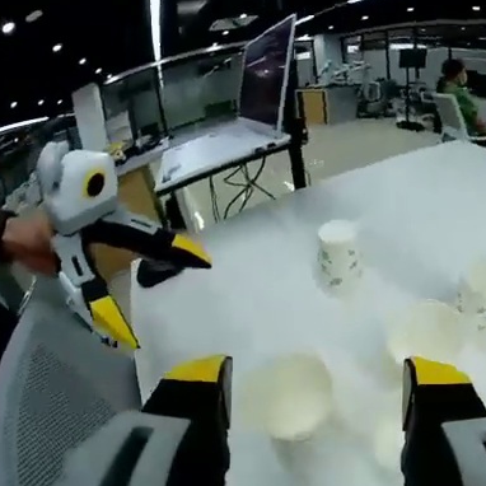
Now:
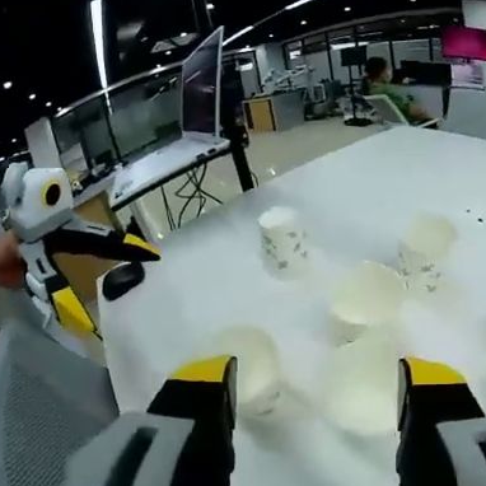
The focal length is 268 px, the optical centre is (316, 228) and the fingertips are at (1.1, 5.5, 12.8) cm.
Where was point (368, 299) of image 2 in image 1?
[427, 340]
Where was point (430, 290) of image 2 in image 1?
[480, 329]
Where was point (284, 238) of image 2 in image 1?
[341, 255]
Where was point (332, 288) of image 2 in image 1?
[387, 316]
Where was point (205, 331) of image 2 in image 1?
[249, 341]
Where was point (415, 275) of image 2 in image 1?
[469, 314]
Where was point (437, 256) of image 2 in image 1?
out of view
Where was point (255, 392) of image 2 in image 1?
[309, 426]
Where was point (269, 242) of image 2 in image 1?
[325, 257]
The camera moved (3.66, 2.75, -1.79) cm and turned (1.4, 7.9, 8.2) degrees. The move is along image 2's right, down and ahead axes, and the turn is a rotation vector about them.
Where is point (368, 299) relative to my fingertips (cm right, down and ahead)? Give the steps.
In image 1: (427, 340)
Lens distortion: too large to triangulate
Depth by eye ~ 21.8 cm
Right of the camera ~ 4.4 cm
Down from the camera ~ 6.0 cm
Offset = (right, down, depth) - fingertips = (4.4, 6.0, 21.8) - (1.1, 5.5, 12.8) = (3.3, 0.5, 9.0) cm
Would closing now pinch that exact spot? no
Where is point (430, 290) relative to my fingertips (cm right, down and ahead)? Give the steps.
In image 1: (480, 329)
Lens distortion: too large to triangulate
Depth by eye ~ 29.4 cm
Right of the camera ~ 13.7 cm
Down from the camera ~ 7.4 cm
Offset = (right, down, depth) - fingertips = (13.7, 7.4, 29.4) - (1.1, 5.5, 12.8) = (12.6, 1.9, 16.6) cm
Would closing now pinch that exact spot? no
